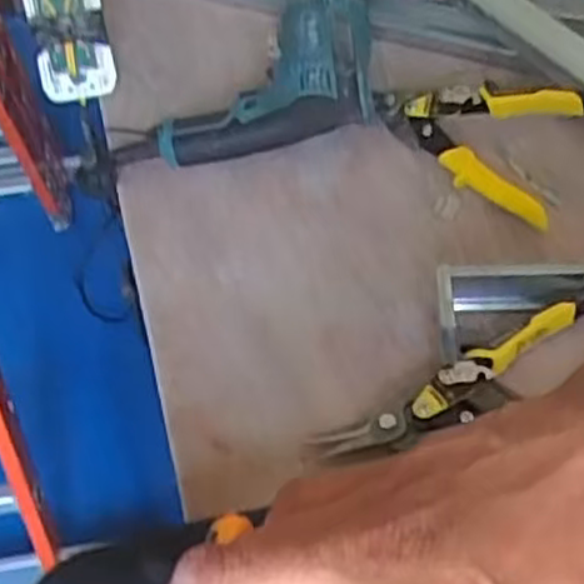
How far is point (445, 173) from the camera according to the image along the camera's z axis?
0.76m

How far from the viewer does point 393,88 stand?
843 mm

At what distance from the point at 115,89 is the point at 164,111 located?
0.05 meters

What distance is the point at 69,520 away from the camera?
1.30 metres

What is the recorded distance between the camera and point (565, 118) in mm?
756

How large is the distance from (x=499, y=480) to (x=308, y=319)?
456 millimetres

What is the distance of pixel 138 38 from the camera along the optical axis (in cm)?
90.1

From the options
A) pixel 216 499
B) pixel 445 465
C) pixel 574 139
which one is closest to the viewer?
pixel 445 465

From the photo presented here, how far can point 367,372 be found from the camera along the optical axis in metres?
0.66

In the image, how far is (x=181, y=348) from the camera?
0.67 meters

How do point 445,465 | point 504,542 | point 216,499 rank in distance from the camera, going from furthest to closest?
1. point 216,499
2. point 445,465
3. point 504,542

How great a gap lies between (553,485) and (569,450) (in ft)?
0.04

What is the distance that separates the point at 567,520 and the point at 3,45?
1.29 metres

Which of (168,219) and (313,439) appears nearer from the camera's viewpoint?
(313,439)

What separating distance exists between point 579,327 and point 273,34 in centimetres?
42.0

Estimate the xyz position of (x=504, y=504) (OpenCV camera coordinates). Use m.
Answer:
(0.057, 0.057, 0.237)

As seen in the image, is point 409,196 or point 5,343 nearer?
point 409,196

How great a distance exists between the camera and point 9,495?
1169 millimetres

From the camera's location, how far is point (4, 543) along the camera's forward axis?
1.26 meters

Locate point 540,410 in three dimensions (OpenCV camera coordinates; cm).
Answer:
(7.3, 3.5, 26.3)

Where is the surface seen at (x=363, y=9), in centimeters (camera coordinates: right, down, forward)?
(6.6, -25.7, 85.5)

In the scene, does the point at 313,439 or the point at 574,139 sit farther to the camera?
the point at 574,139

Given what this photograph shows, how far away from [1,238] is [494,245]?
110.3 centimetres
